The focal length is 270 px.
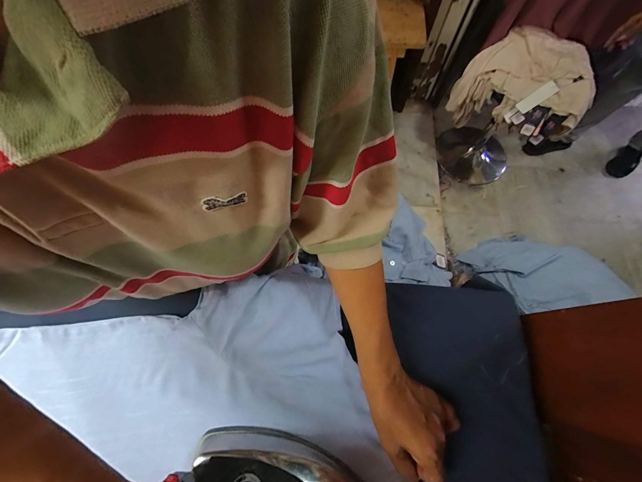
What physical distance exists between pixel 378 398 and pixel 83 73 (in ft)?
1.115

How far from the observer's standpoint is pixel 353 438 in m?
0.322

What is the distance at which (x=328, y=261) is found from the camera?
0.311 m

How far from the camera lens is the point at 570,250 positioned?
2.935ft

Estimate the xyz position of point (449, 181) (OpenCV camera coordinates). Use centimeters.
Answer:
(68.7, -31.9, 146.3)

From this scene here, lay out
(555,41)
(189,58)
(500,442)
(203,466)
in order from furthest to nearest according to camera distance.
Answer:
1. (555,41)
2. (500,442)
3. (203,466)
4. (189,58)

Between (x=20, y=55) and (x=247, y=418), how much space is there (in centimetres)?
36.1

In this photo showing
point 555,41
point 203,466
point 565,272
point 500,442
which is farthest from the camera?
point 555,41

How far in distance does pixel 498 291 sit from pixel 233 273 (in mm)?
353

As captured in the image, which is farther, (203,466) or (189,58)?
(203,466)

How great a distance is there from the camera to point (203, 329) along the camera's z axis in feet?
1.176

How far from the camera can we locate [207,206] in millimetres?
195

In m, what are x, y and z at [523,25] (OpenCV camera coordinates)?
(0.855, -0.906, 1.151)

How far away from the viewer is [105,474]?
175mm

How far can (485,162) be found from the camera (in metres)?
1.525

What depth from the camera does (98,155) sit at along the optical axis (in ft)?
0.448

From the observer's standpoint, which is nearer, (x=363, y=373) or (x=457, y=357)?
(x=363, y=373)

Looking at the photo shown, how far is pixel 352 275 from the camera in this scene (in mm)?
307

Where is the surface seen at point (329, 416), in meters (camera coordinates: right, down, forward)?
(0.011, 0.212, 0.330)

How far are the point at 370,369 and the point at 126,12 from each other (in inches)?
12.98

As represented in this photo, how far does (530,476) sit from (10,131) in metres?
0.512

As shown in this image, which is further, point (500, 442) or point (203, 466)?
point (500, 442)

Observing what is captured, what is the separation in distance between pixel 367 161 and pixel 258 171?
0.341 ft
